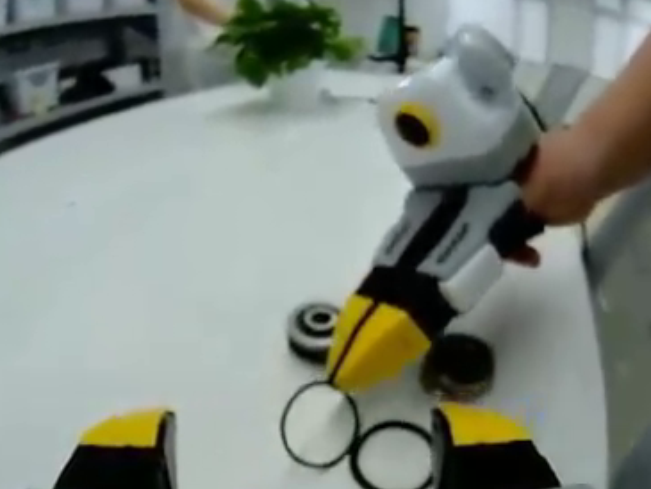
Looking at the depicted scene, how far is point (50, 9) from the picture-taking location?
1.376m

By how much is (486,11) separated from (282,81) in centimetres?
474.9

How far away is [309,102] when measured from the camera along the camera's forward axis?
0.903 metres

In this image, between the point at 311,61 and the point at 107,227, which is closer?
the point at 107,227

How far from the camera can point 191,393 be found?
7.64 inches

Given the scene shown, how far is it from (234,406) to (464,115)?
0.192 m

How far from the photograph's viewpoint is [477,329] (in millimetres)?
244

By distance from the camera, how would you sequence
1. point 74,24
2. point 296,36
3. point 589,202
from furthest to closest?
point 74,24
point 296,36
point 589,202

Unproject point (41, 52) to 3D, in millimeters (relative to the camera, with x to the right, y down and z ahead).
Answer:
(-1877, -1289, 1772)

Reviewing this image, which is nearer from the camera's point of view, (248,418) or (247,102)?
(248,418)

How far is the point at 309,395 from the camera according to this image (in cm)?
19.9

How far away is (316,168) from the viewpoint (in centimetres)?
51.3

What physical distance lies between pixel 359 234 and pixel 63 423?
0.288m

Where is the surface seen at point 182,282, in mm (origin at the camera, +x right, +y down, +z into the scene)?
(-113, 31, 285)

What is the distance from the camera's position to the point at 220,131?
717 millimetres

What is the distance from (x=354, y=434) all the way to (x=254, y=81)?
2.818 ft

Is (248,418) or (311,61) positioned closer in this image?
(248,418)

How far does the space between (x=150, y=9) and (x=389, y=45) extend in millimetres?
1503

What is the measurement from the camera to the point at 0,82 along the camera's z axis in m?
1.583

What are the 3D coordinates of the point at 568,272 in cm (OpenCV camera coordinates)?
(22.7, 2.7, 30.3)

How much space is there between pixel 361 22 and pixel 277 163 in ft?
16.292

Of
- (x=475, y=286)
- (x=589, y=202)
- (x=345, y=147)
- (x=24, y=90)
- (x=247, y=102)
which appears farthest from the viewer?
(x=24, y=90)

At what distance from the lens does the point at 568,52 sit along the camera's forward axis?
12.346 feet
